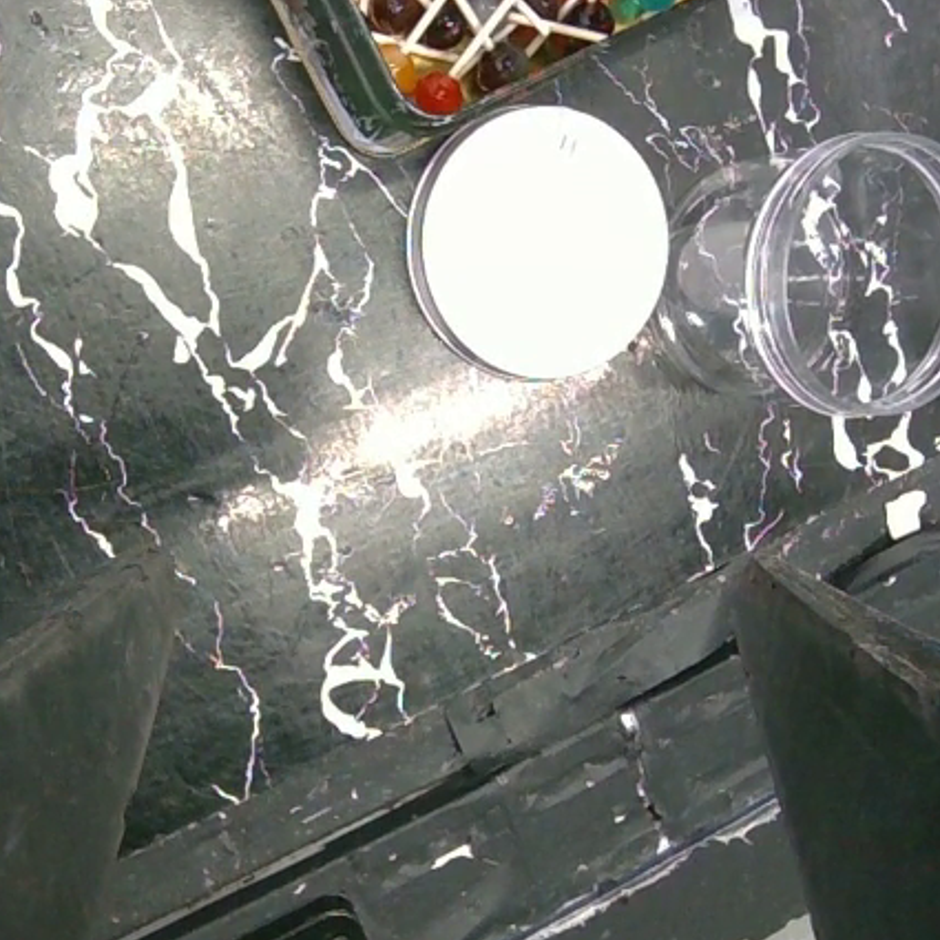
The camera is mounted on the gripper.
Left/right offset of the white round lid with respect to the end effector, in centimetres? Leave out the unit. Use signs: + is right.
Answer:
2.4
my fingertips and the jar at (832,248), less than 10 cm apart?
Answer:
no
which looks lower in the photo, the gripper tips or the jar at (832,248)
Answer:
the gripper tips
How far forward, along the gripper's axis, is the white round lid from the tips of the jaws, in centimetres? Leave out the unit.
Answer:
15.9
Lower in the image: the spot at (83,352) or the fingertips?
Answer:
the fingertips
